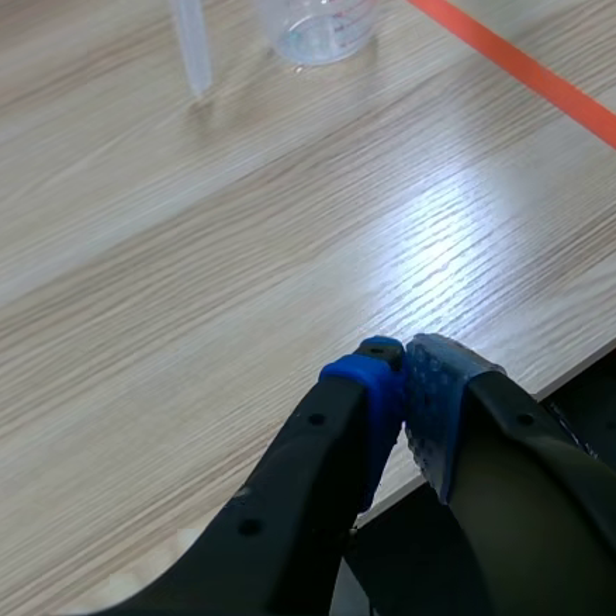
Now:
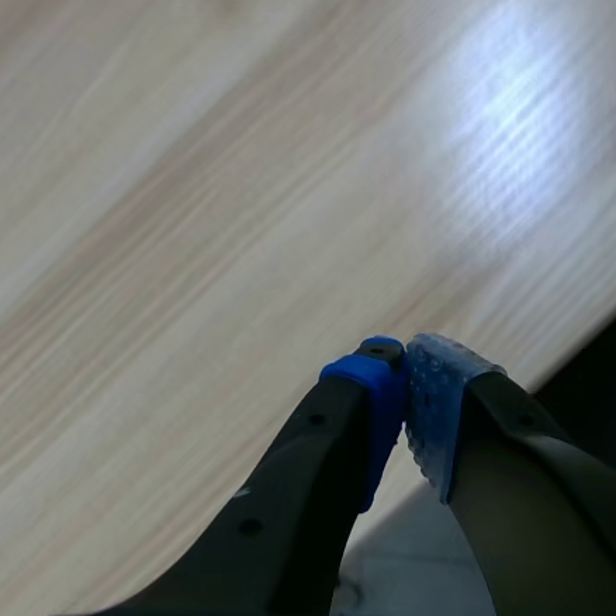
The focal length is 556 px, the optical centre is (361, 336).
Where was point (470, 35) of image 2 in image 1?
[390, 216]
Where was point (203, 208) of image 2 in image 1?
[140, 298]
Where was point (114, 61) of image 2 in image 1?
[93, 156]
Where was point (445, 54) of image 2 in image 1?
[368, 224]
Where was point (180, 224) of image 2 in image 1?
[116, 307]
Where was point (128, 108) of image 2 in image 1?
[94, 198]
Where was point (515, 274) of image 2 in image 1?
hidden
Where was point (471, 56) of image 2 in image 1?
[388, 232]
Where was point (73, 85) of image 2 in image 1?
[49, 166]
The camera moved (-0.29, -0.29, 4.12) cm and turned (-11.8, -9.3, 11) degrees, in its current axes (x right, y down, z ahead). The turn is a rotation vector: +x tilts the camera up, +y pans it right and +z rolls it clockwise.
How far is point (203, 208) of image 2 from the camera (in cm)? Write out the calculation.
Same point in image 1: (140, 298)
Lens distortion: small
Without the rotation = (140, 298) rotated by (11.8, 9.3, -11) degrees = (220, 219)
Shift in x = 220 − 203 = 17 px
Pixels from centre = 220 − 361 = -141 px
Depth = (focal length × move right − pixels from centre × move ahead) ÷ shift = (556 × (-0.29) − (-141) × 4.12) ÷ 17 = (-161.24 − (-580.92)) ÷ 17 = 419.68 ÷ 17 = 24.7 cm
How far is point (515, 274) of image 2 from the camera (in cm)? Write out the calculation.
Same point in image 1: hidden, so can't triangulate
Depth by eye ≈ 19.9 cm
